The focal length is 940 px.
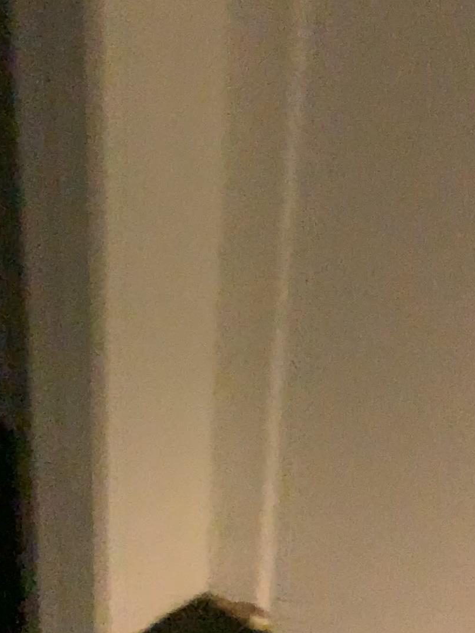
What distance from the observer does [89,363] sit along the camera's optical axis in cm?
164

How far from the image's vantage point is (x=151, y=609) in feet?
6.55

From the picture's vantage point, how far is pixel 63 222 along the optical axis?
1500 millimetres

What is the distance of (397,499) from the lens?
1593mm

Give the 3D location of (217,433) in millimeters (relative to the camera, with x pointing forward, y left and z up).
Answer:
(1853, 40, -229)

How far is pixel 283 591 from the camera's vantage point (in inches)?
74.2

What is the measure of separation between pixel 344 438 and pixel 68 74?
77cm

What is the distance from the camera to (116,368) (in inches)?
67.0

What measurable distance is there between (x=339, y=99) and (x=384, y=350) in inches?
15.9

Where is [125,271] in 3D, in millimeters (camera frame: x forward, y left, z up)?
(1626, 196, 79)

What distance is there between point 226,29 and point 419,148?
406 mm

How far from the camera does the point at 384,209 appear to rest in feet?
4.68

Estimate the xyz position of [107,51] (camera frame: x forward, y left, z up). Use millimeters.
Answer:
(1425, 202, 410)

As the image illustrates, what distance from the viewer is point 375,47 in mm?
1348

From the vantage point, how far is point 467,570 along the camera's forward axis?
1.53m

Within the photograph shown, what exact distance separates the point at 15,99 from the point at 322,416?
75 cm
